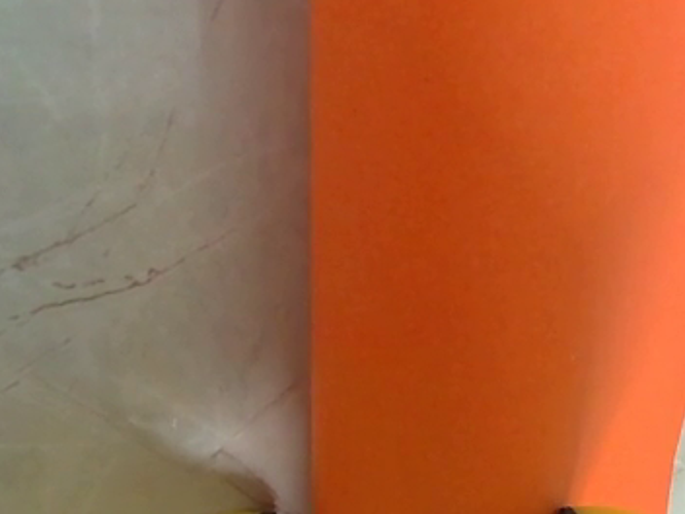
Query: Determine the distance from the spot at (648, 182) to the spot at (471, 224). Answer in inches. Return JSON.
Result: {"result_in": 1.2}
Query: What is the depth value of the spot at (648, 182)? Answer in inches. Return JSON.
Result: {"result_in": 3.8}
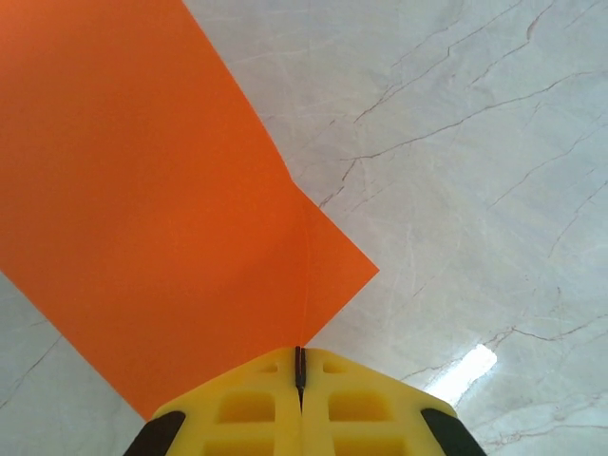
Query: Determine the distance from the spot at (421, 231) to the spot at (381, 284). Answer in inches. Return JSON.
Result: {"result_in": 1.0}
Query: What is the depth value of the spot at (381, 284)? Answer in inches. Return JSON.
Result: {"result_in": 5.4}
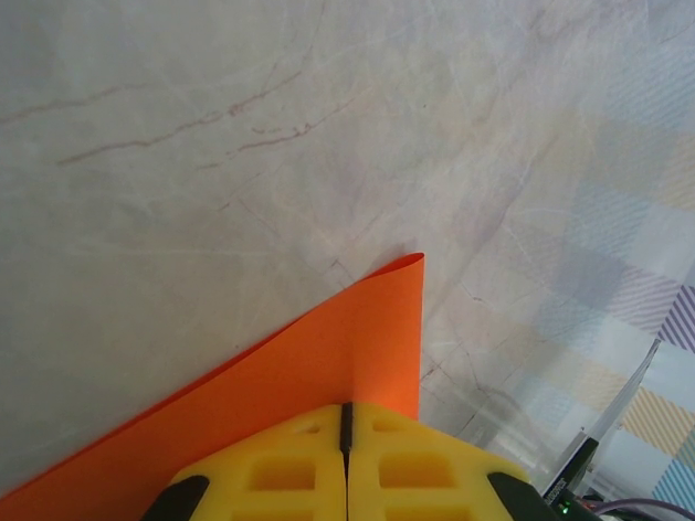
Query: Determine the distance from the spot at (44, 297) to the spot at (41, 102). Answer in inches. Return JSON.
Result: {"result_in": 0.8}
Query: What is the depth value of the spot at (375, 141)? Answer in inches. Return JSON.
Result: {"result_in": 2.7}
